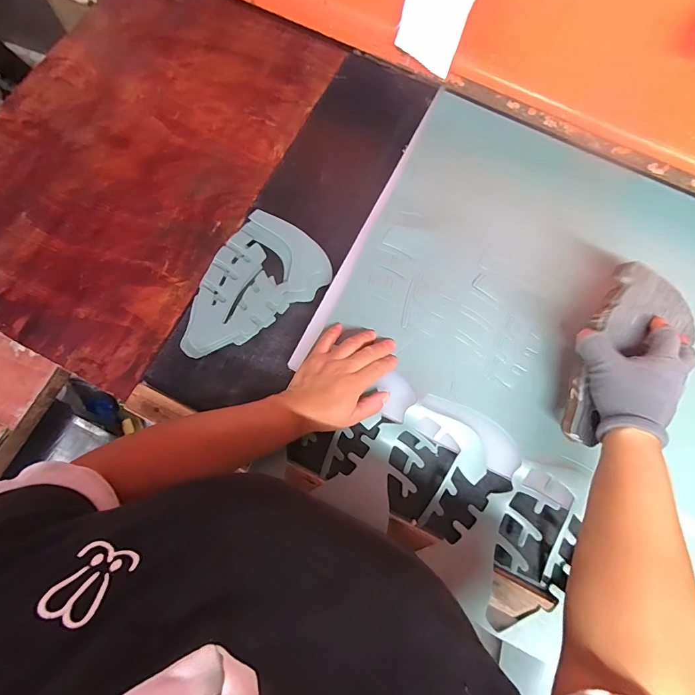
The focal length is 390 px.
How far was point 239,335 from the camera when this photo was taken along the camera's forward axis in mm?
489

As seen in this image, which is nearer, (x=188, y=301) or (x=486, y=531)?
(x=486, y=531)

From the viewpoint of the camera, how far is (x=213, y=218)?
54.9 centimetres

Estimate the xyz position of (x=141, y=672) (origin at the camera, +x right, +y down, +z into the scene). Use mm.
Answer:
(-85, 133, 161)

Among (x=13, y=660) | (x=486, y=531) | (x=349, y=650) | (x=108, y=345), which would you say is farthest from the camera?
(x=108, y=345)

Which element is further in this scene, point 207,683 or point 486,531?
point 486,531

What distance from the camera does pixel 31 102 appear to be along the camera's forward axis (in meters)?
0.577

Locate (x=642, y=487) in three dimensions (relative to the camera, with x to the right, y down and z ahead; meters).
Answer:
(0.234, 0.111, 0.317)

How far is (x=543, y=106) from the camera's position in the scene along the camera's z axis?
18.96 inches

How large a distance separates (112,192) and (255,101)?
0.252 metres

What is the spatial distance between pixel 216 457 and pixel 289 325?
190 millimetres

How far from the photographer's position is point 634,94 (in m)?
0.440

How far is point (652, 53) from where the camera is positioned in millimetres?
410

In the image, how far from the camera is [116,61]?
607 mm

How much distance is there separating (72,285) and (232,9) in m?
0.507

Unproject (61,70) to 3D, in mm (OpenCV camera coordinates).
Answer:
(-440, -426, 599)

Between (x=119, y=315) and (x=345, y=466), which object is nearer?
(x=345, y=466)

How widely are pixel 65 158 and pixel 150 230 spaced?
173mm

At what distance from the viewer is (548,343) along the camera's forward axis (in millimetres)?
473

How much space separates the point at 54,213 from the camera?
0.546 meters

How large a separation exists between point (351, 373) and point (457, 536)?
0.216 metres

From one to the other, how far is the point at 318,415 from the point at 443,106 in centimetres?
46.7

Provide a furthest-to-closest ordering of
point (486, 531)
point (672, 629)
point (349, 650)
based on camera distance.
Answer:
point (486, 531) > point (672, 629) > point (349, 650)
